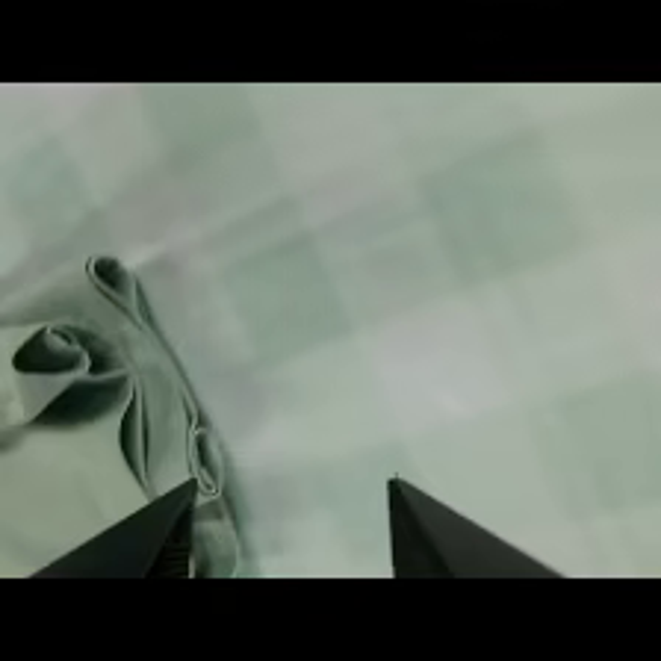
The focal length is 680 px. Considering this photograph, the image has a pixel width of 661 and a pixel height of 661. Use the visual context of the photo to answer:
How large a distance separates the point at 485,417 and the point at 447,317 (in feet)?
0.12

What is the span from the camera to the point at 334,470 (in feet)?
0.82

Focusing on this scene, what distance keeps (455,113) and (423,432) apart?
0.10 metres

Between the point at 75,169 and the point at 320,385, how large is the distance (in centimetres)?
13.2

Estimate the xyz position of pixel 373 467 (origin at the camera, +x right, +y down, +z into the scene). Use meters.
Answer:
(0.031, 0.036, 0.244)

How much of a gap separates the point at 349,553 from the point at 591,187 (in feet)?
0.49

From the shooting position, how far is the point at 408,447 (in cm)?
23.8

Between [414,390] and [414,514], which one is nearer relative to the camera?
[414,514]

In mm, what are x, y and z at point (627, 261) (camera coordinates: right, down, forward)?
(101, -32, 201)

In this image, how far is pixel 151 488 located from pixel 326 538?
0.240ft

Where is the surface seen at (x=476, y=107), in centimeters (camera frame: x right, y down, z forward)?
(5.9, -8.1, 21.2)

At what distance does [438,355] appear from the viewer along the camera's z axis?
0.746 ft

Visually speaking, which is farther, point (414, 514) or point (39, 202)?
point (39, 202)

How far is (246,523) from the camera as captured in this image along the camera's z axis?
273 millimetres

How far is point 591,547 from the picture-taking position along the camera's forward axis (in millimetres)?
218

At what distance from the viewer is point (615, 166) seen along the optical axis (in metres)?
0.20

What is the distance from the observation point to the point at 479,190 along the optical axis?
0.704 ft

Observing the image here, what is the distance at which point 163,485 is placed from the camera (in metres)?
0.27

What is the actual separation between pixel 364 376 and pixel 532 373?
0.06 m

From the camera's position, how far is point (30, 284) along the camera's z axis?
11.53 inches
